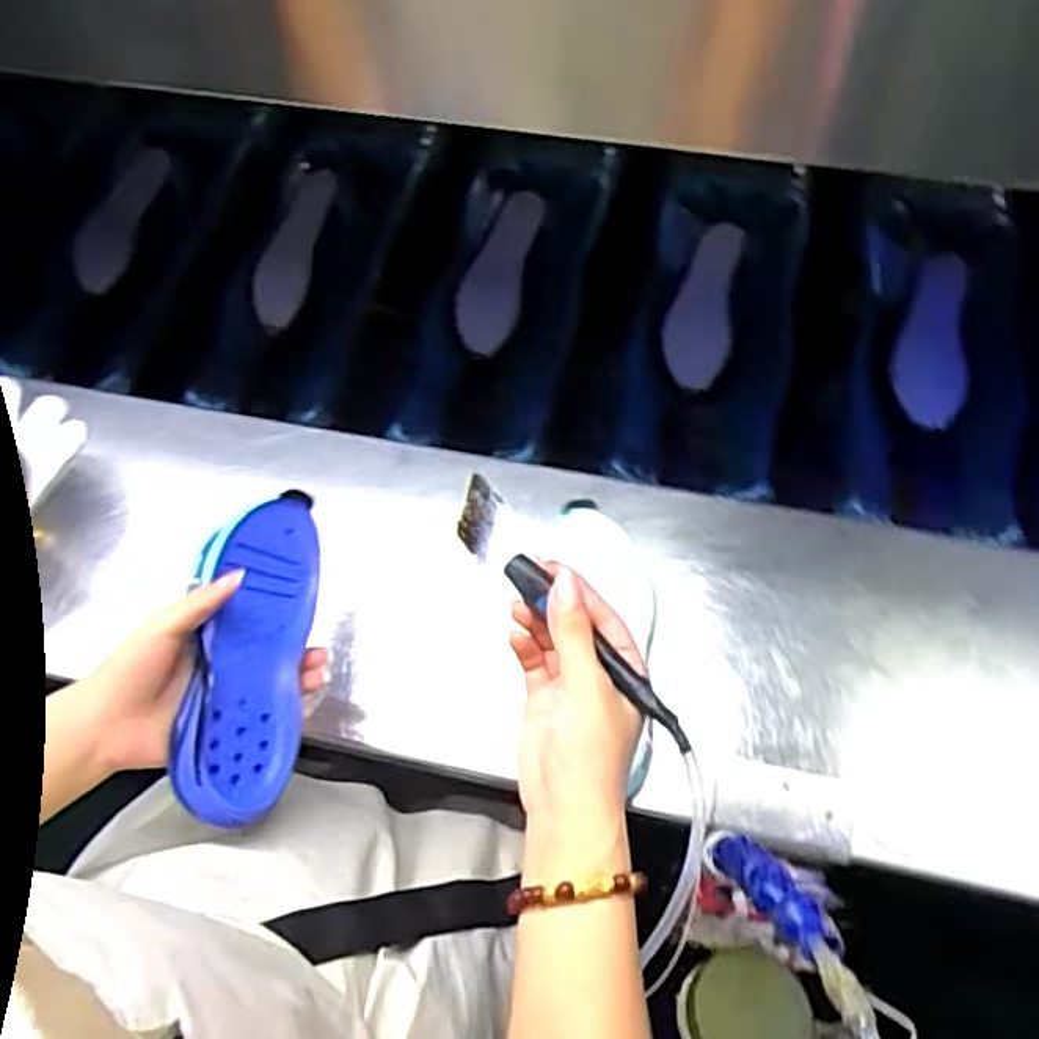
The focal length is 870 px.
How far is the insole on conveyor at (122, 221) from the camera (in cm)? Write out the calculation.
Edge pixels: (158, 148), (85, 294)
Actual size: about 15.8 cm
Apparent size = sqrt((158 - 85)^2 + (294 - 148)^2) = 163 px
Distance = focal length * actual size / apparent size = 870 * 15.8 / 163 = 84.3 cm
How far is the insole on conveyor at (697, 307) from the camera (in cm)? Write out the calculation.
Edge pixels: (714, 224), (694, 393)
Actual size: about 14.7 cm
Apparent size = sqrt((714 - 694)^2 + (393 - 224)^2) = 170 px
Distance = focal length * actual size / apparent size = 870 * 14.7 / 170 = 75.2 cm
